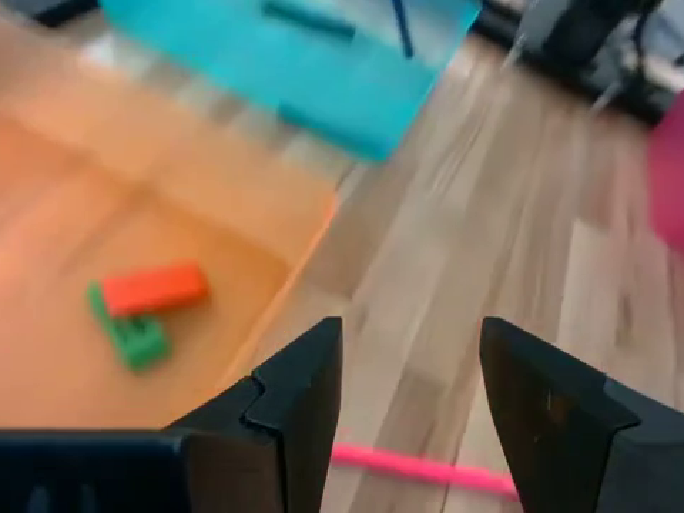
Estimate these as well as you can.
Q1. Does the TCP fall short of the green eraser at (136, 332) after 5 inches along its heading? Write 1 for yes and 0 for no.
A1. 0

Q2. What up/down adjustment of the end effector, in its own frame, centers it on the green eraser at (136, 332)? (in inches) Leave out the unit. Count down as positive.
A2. 2.1

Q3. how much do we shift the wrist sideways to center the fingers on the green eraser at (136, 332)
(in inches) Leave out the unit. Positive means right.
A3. -5.0

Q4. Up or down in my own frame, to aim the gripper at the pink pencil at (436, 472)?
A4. down

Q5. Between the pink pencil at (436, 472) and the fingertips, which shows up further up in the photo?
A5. the fingertips

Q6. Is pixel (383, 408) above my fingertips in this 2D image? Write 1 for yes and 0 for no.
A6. 0

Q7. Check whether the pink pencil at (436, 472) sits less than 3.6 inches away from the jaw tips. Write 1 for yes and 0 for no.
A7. 0

